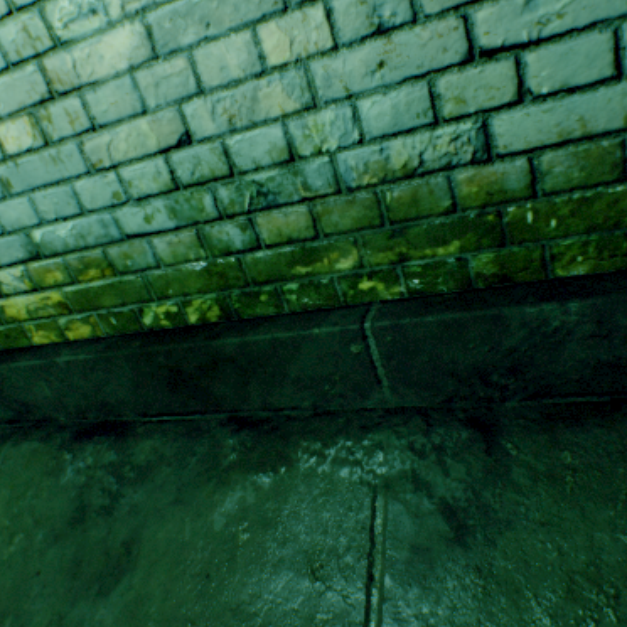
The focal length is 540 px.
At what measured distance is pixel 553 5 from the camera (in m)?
0.89

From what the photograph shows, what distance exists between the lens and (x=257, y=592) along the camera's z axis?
1.17 meters

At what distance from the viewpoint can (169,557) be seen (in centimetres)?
130

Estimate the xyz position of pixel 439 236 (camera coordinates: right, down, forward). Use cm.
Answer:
(27, -17, 116)

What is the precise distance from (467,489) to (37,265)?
132 centimetres

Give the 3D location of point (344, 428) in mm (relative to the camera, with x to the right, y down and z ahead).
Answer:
(75, 271, 1281)

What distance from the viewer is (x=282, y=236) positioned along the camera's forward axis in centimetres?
128

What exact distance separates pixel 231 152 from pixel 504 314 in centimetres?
69

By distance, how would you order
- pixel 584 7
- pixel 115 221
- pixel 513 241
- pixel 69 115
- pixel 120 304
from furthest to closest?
pixel 120 304
pixel 115 221
pixel 69 115
pixel 513 241
pixel 584 7

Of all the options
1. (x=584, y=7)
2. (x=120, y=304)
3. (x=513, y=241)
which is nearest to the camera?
(x=584, y=7)

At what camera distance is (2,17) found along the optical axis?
1.21m

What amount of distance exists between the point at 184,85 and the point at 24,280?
2.80ft

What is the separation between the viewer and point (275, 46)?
1059 mm

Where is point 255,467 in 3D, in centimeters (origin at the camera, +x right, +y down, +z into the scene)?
(-14, 37, 132)

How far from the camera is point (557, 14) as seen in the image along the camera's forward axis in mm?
891

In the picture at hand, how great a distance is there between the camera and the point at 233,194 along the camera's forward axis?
126cm

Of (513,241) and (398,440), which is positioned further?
(398,440)

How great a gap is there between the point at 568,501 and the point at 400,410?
1.32ft

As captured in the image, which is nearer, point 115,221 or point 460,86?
point 460,86

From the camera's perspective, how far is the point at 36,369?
1662 mm

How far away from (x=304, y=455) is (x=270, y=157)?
2.26 ft

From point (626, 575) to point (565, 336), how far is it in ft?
1.40
